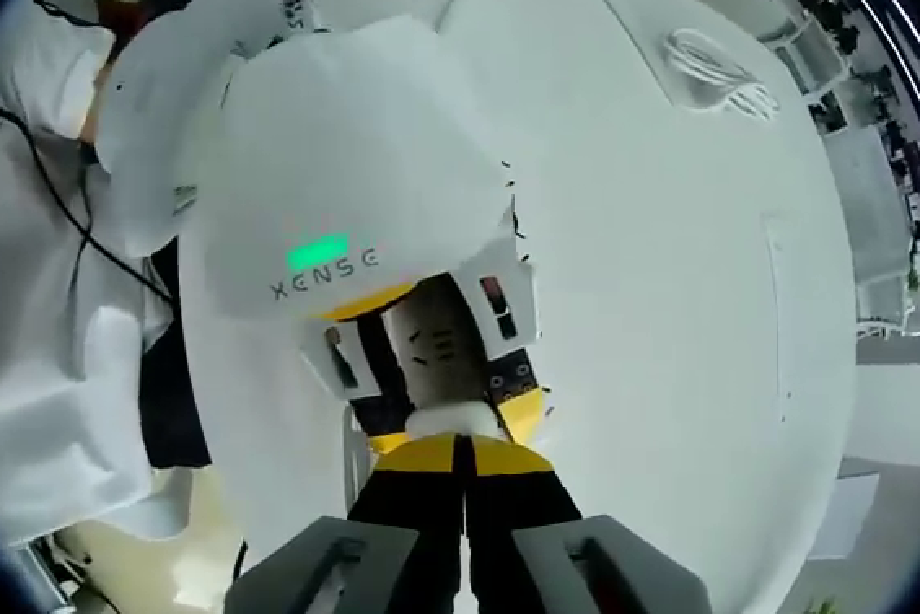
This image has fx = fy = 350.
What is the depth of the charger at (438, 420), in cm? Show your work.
Actual span ≈ 3.6 cm
Edges: (407, 421), (497, 419)
Span in pixels = sqrt((497 - 407)^2 + (421 - 419)^2) = 90 px
Depth = focal length * actual span / span in pixels = 350 * 3.6 / 90 = 14.0 cm
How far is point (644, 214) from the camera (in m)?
0.251
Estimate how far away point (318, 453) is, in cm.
18.3
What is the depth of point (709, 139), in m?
0.288
